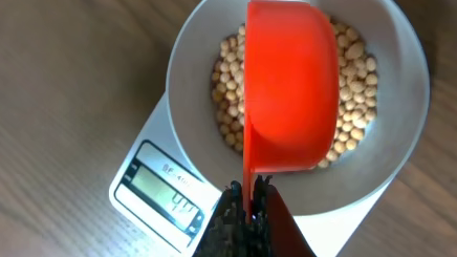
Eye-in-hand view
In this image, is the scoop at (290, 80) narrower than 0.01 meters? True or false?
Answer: false
